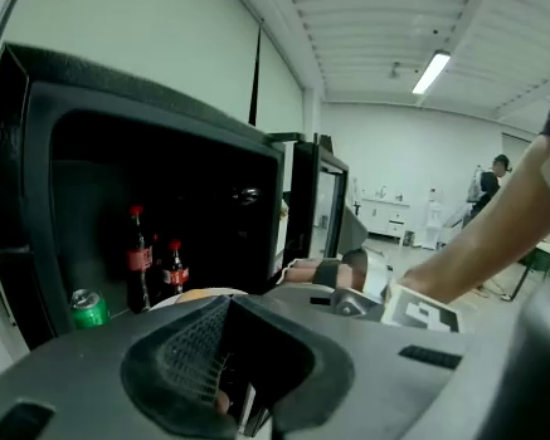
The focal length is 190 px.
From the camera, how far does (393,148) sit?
11.662ft

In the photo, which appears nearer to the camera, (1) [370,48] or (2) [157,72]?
(2) [157,72]

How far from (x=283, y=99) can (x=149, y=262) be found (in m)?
2.551

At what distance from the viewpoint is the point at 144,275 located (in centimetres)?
31.0

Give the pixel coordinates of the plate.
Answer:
(175,298)

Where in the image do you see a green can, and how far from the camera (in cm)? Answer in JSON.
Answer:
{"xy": [88, 311], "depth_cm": 17.6}

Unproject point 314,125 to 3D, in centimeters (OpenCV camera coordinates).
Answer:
(74.2, -165.4, 317.1)

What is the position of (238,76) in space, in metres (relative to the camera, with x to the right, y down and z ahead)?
(-0.245, -1.168, 1.273)

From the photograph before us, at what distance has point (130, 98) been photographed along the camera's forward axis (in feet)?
0.278

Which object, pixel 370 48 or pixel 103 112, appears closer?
pixel 103 112

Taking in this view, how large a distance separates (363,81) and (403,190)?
2231 mm

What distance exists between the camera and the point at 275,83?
75.72 inches

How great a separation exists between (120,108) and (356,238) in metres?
1.608

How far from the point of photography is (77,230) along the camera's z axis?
0.215 m

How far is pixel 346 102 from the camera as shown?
11.824 feet

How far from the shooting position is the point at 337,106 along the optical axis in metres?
3.693

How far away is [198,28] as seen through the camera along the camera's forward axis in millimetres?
760

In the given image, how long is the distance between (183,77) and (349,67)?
10.156ft

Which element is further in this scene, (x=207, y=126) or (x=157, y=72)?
(x=157, y=72)
